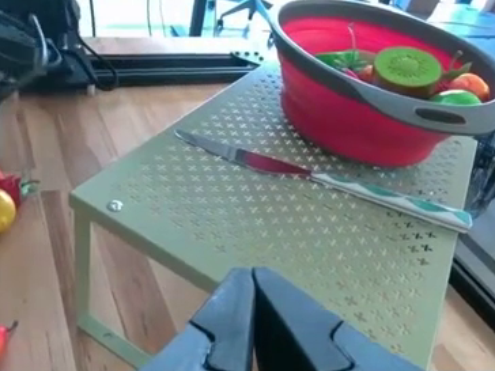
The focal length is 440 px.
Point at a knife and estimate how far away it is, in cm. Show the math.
Location: (444, 215)
Opposite edges: (176, 135), (470, 224)
Apparent span = sqrt((470 - 176)^2 + (224 - 135)^2) = 307 px
Real span: about 22.9 cm
Distance from the camera = focal length * real span / apparent span = 440 * 22.9 / 307 = 32.8 cm
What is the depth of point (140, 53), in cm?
74.3
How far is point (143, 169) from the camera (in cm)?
30.7
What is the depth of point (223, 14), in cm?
315.8
